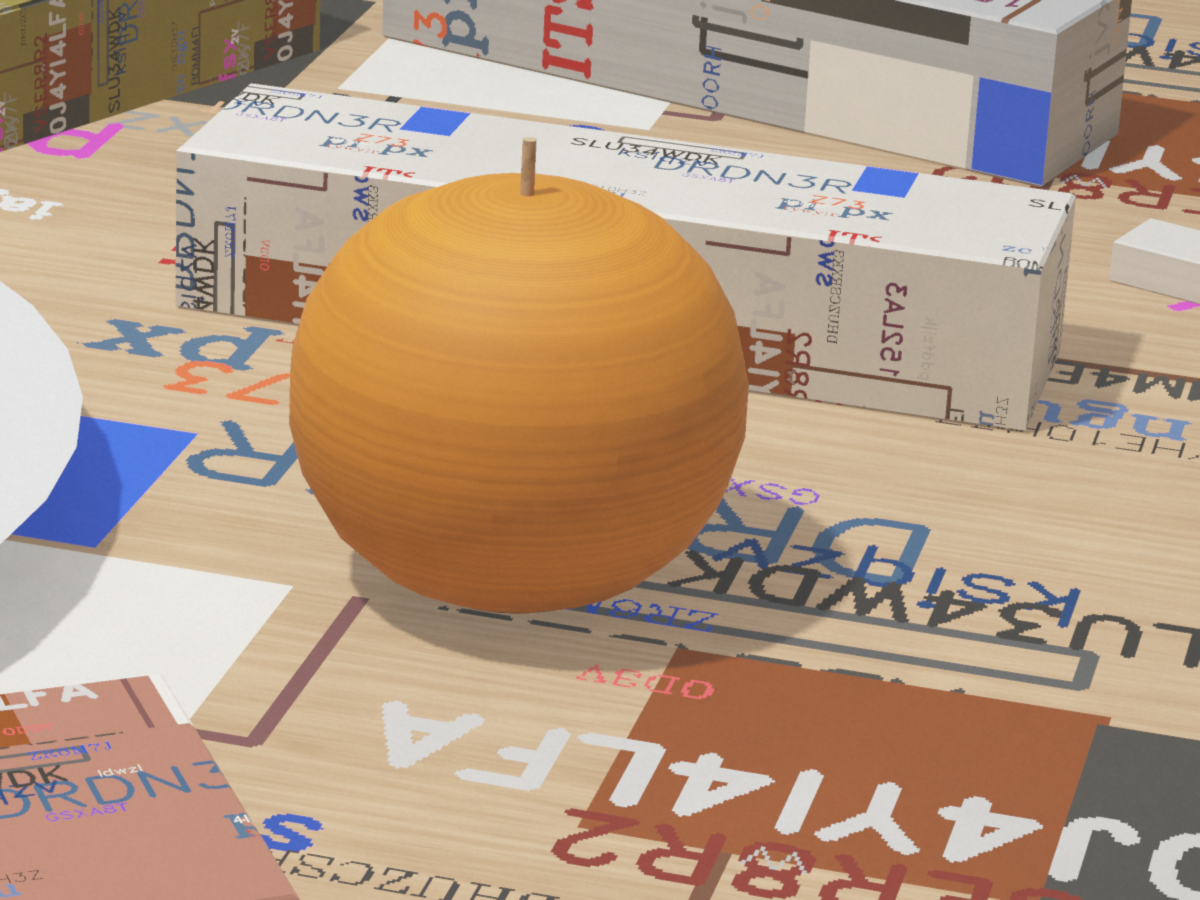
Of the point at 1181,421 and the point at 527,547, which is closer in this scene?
the point at 527,547

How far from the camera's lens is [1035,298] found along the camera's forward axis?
31.90 inches

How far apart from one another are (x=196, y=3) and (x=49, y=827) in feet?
1.37

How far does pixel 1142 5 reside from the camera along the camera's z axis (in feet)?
3.58

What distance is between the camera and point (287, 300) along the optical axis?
0.85 meters

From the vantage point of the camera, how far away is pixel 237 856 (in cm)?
59.1

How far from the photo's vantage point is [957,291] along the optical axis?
2.670ft

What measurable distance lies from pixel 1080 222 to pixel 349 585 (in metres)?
0.26

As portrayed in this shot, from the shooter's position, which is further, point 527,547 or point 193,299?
point 193,299

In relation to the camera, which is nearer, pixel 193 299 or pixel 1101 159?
pixel 193 299

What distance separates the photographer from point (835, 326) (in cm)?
82.4

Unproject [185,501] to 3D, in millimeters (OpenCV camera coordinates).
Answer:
(-79, 10, 773)

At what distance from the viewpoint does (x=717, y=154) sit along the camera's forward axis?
33.79 inches

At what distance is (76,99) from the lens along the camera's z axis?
95.9cm

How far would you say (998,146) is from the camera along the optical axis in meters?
0.96

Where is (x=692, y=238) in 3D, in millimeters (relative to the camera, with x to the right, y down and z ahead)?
(19, -43, 824)

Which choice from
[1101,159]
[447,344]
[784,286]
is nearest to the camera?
[447,344]

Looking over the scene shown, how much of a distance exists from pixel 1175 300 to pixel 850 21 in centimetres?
12.0

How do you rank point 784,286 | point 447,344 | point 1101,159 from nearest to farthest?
1. point 447,344
2. point 784,286
3. point 1101,159

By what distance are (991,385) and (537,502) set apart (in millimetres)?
154

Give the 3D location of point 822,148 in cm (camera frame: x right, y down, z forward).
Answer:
(5.3, -7.2, 97.4)

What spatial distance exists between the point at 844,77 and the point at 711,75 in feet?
0.12

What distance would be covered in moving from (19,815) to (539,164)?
282 millimetres
